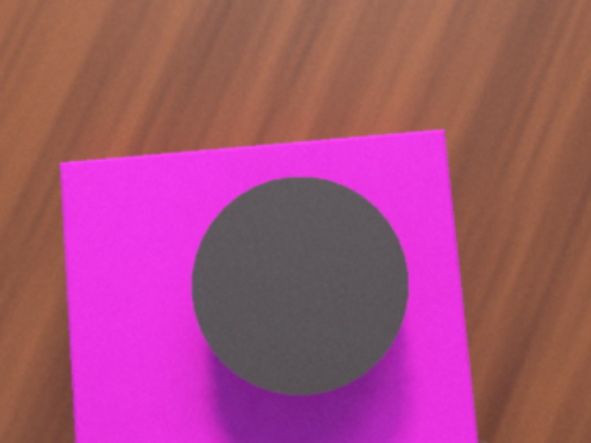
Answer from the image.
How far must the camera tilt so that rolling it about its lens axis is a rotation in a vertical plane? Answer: 85°
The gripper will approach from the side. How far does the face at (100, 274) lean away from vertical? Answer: 90°
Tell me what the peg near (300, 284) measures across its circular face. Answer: 34mm
